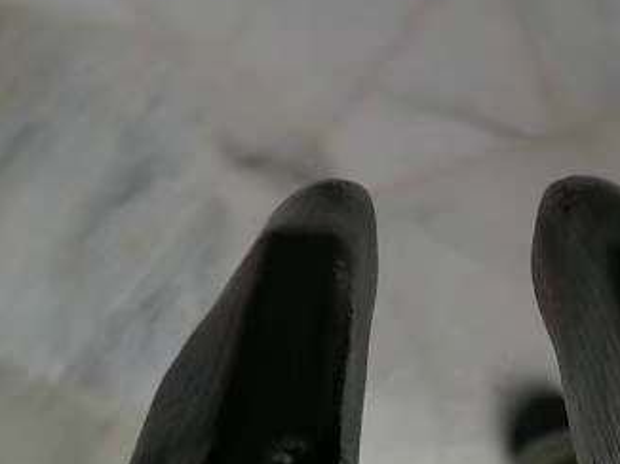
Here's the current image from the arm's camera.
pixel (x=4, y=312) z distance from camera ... 75.4 cm
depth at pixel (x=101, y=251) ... 73.4 cm
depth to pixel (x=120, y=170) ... 74.3 cm
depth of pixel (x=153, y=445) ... 6.2 cm
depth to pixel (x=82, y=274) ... 73.4 cm
